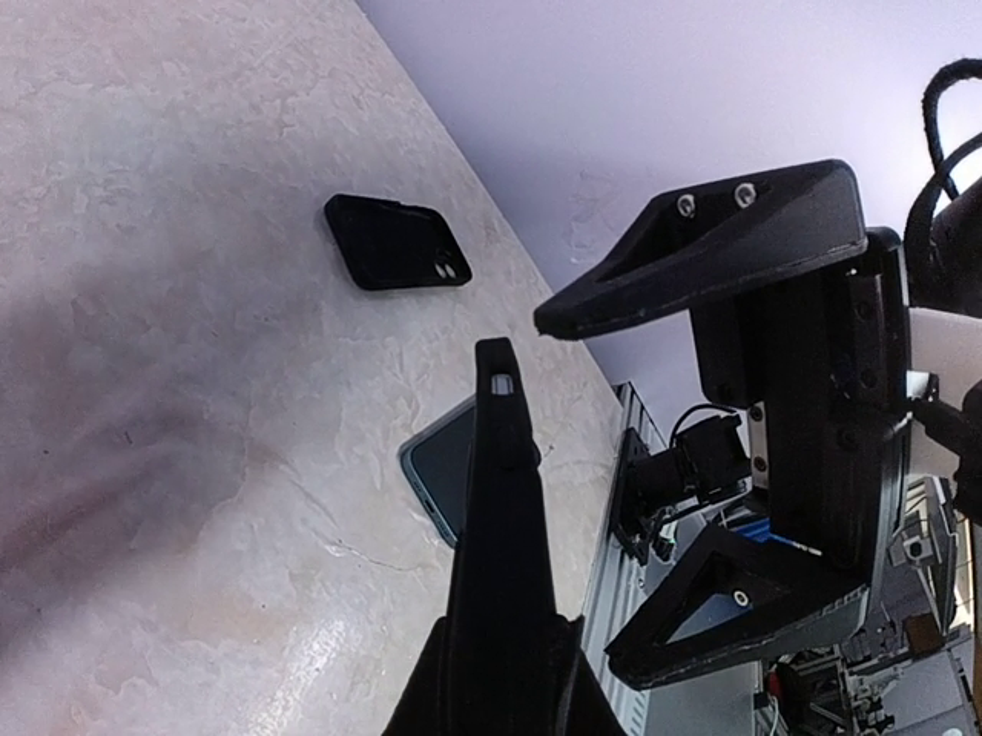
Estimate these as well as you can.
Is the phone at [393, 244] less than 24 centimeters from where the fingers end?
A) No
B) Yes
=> A
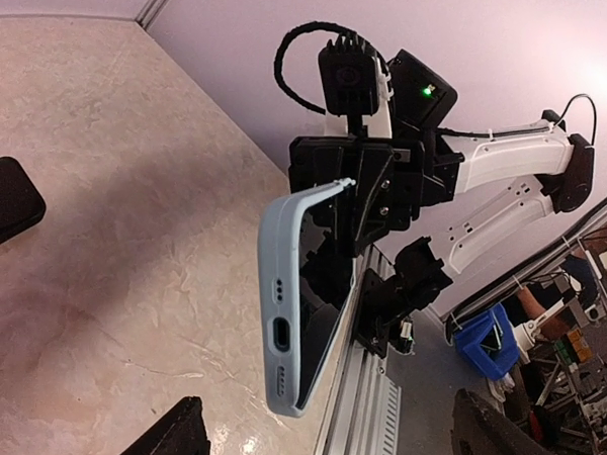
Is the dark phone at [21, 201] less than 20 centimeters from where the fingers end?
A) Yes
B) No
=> B
